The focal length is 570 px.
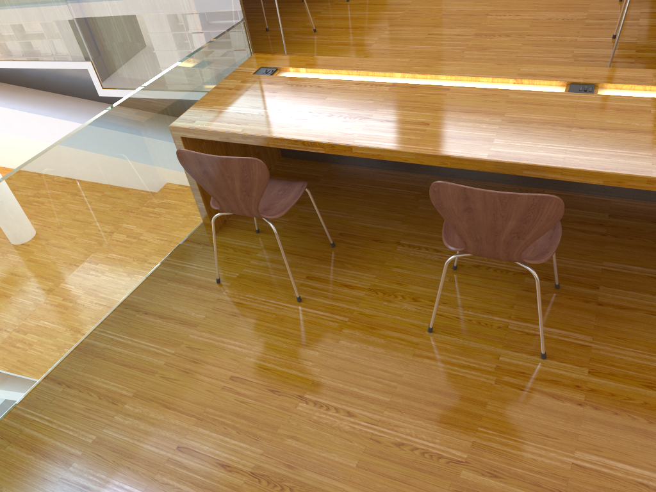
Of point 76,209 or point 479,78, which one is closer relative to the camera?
point 76,209

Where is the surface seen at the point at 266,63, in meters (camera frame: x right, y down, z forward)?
(-0.31, -0.90, 2.82)

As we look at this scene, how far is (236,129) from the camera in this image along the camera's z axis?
234cm

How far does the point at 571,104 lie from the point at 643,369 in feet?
3.21

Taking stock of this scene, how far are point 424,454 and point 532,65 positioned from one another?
5.37 ft

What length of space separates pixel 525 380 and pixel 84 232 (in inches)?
69.3

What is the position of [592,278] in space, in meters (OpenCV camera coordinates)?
(1.05, 0.13, 2.25)

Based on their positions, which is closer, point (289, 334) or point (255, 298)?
point (289, 334)

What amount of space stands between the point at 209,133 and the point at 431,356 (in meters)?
1.27

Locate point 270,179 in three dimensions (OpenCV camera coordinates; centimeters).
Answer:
(-25, -29, 245)

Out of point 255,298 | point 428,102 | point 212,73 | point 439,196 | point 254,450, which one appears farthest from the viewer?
point 212,73

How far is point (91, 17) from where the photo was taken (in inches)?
124

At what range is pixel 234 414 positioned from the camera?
2.00 m

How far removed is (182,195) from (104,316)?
2.19 feet

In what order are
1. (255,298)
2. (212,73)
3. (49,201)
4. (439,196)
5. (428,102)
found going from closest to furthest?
(439,196)
(49,201)
(428,102)
(255,298)
(212,73)

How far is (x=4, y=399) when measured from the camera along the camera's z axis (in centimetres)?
212

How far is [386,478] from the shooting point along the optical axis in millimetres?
1752

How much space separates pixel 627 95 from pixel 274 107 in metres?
1.39

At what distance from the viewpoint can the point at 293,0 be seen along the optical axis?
427cm

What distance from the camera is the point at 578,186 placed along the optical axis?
264cm

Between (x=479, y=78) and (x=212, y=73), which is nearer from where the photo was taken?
(x=479, y=78)

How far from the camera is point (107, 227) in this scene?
237 centimetres

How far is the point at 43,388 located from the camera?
222 centimetres
